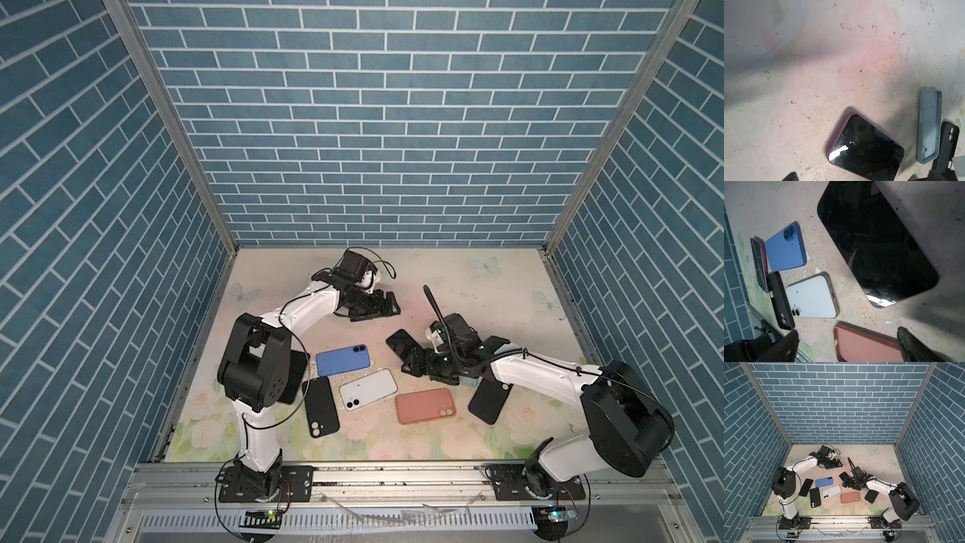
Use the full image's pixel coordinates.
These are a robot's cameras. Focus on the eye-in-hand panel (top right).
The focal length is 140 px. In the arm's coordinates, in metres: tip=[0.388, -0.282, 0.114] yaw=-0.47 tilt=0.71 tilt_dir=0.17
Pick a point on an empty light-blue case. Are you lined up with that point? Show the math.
Empty light-blue case: at (929, 124)
Where the gripper would land if lowered vertically: (813, 134)
Offset right in the image: about 0.256 m
Offset up in the image: about -0.026 m, after correcting for the viewing angle (in raw pixels, the point is above the landing spot)
Image right, in the arm's axes = (cos(yaw), sin(yaw)) = (cos(-0.47), sin(-0.47)) = (0.892, -0.453)
Image up, in the arm's axes = (-sin(yaw), cos(yaw)) = (0.453, 0.892)
Move = offset right * image right + offset up * image up = 0.256 * (0.892, -0.453) + (-0.026) * (0.453, 0.892) = (0.217, -0.139) m
New position = tip + move = (0.388, -0.282) + (0.217, -0.139) = (0.605, -0.421) m
Length of the move = sqrt(0.217^2 + (-0.139)^2) = 0.258 m
Lined up (within 0.02 m)? 0.258 >= 0.02, so no
